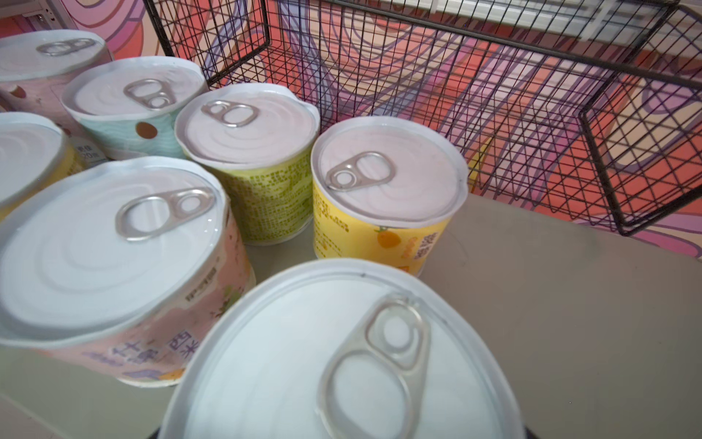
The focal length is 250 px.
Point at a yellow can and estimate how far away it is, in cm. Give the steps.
Location: (388, 169)
Opposite edges: (313, 179), (460, 206)
Size in pixels = √((460 − 313)² + (206 − 179)²) = 149 px
Actual size ≈ 6.4 cm
Distance from the camera = focal length × actual size ÷ size in pixels = 250 × 6.4 ÷ 149 = 10.7 cm
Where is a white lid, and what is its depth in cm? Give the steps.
Location: (276, 130)
Opposite edges: (175, 130), (319, 122)
Size in pixels = √((319 − 175)² + (130 − 122)²) = 144 px
Actual size ≈ 7.4 cm
Distance from the camera = focal length × actual size ÷ size in pixels = 250 × 7.4 ÷ 144 = 12.8 cm
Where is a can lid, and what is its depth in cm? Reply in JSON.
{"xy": [364, 361], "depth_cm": 5.7}
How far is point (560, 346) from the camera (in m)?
0.131
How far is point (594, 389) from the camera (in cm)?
12.0
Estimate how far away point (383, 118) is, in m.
0.141
